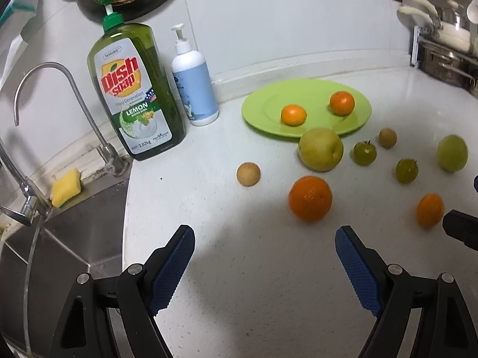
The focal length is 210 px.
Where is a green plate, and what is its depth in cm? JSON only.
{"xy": [262, 106], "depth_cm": 34.9}
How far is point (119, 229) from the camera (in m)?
0.22
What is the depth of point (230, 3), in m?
0.30
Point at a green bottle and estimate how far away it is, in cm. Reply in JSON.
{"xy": [127, 71], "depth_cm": 20.9}
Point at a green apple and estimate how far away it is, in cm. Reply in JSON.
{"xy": [320, 145], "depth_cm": 20.7}
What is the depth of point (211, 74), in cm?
38.5
